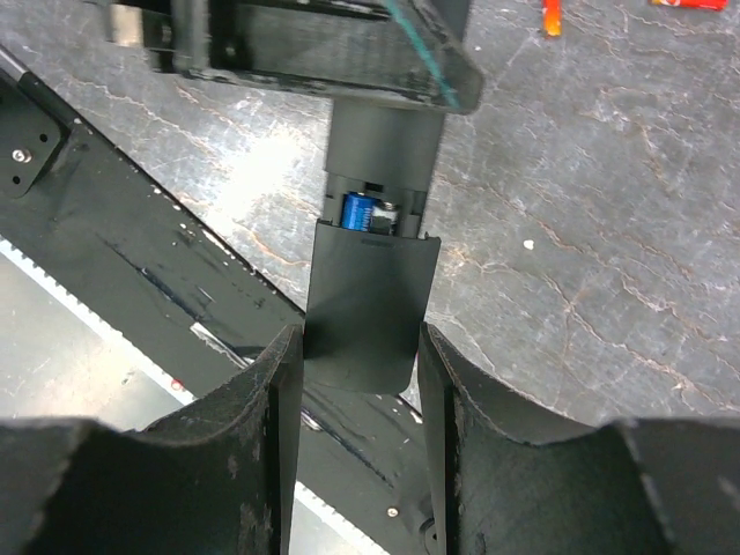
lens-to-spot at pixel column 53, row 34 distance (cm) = 32
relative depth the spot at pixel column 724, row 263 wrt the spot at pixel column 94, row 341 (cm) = -5
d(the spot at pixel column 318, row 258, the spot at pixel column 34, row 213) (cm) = 32
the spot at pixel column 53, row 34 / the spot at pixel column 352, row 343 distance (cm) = 34
